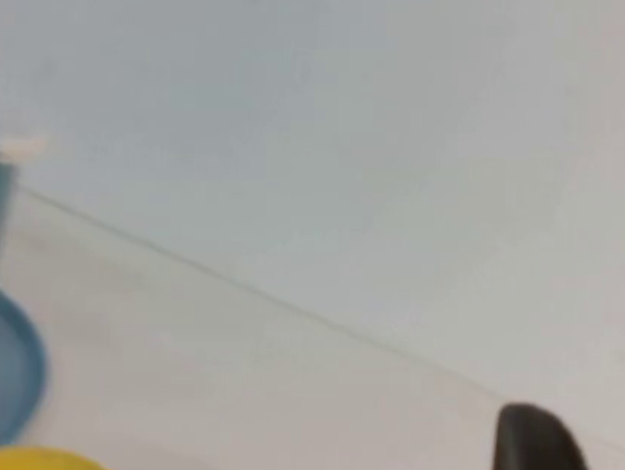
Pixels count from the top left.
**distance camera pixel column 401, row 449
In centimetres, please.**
About 54.2 centimeters.

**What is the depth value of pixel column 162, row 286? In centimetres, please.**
About 60.4 centimeters.

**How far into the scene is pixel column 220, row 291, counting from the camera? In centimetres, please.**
About 62.2 centimeters.

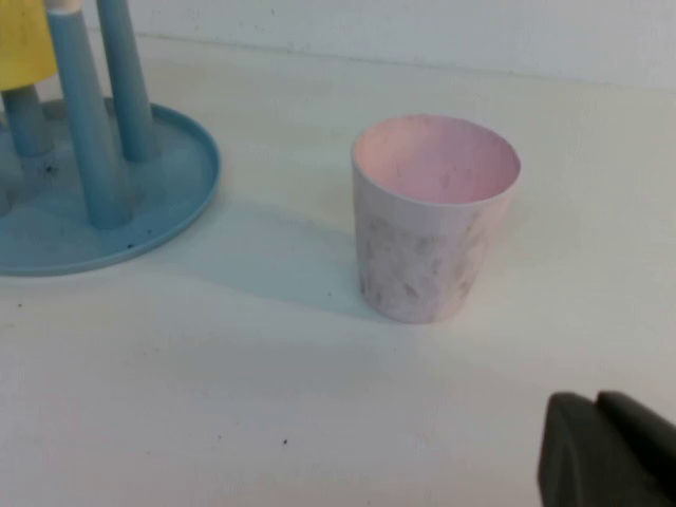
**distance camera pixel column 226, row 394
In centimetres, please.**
About 30.3 centimeters.

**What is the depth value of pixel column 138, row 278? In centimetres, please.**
About 36.2 centimeters.

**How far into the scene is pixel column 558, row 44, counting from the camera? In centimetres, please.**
About 53.8 centimeters.

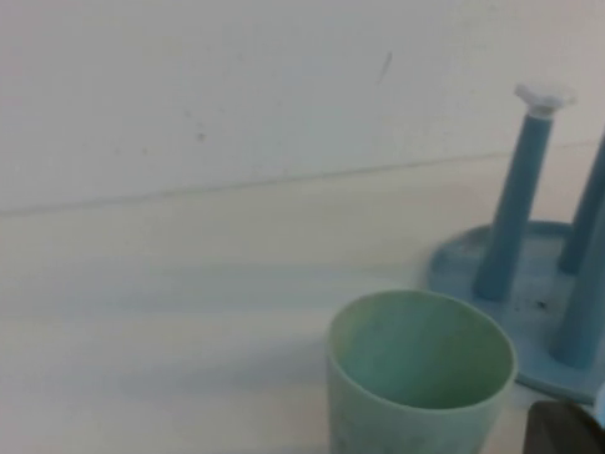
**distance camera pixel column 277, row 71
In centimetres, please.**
About 56.6 centimeters.

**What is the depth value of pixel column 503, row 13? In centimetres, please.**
About 59.9 centimeters.

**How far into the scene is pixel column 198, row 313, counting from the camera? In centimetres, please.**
About 45.9 centimeters.

